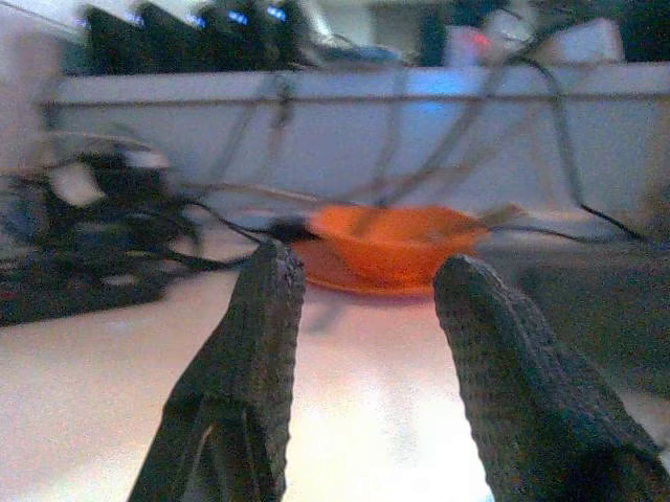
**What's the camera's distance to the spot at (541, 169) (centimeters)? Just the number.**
58.6

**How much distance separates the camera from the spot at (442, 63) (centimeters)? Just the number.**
62.2

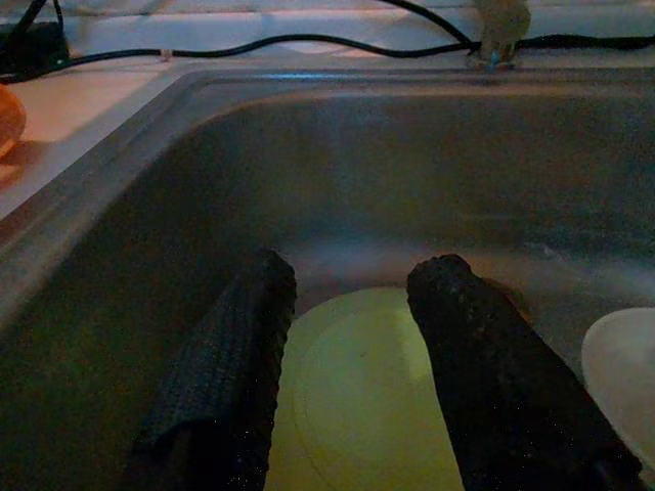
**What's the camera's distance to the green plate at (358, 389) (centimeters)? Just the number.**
28.6

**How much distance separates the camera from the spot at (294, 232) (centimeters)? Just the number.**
36.3

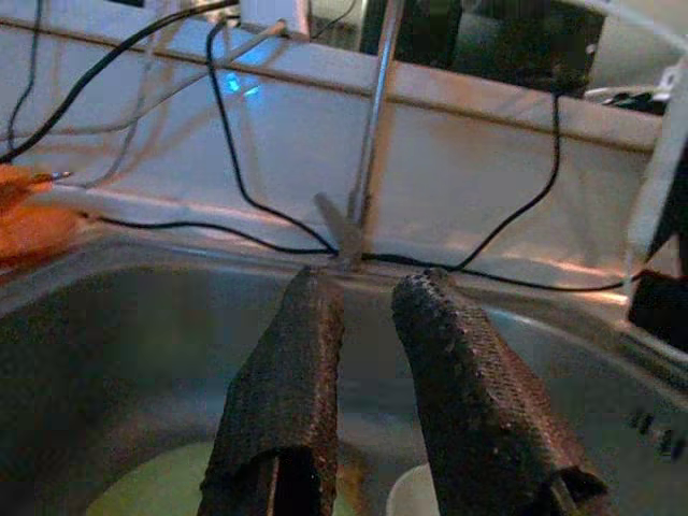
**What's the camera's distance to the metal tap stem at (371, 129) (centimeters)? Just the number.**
45.9

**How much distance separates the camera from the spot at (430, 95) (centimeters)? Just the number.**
48.7

